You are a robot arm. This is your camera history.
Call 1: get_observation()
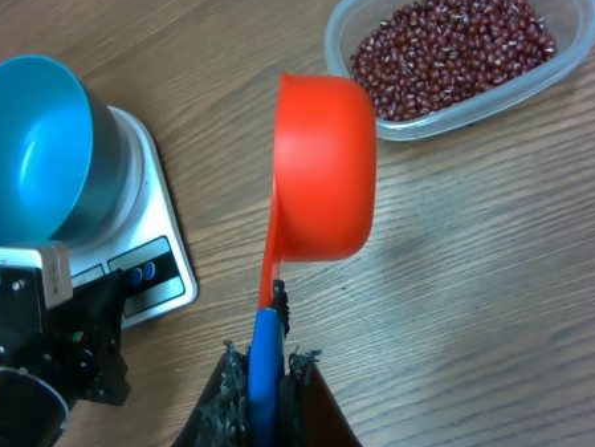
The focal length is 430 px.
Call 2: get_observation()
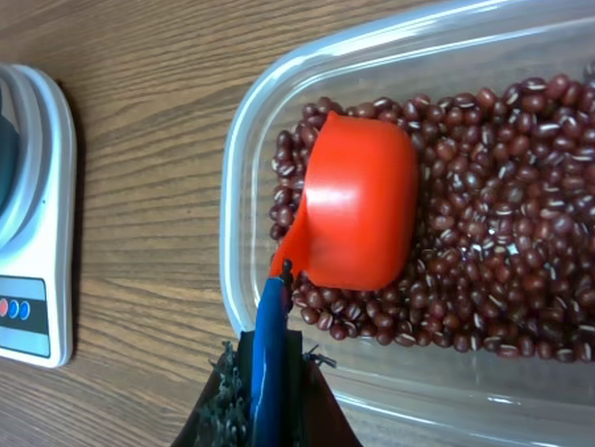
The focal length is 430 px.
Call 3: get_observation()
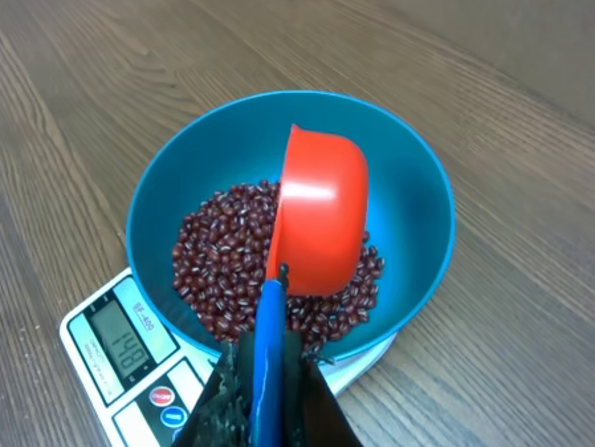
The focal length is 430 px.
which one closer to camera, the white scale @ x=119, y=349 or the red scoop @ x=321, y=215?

That would be the red scoop.

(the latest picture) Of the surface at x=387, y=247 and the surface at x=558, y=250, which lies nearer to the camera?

The surface at x=387, y=247 is closest.

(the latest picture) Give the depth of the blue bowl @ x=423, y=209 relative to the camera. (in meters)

That's 0.239 m.

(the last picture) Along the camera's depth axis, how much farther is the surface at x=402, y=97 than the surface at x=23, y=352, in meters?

Just about 0.118 m.

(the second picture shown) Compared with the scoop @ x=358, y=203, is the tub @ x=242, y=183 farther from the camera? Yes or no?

Yes.

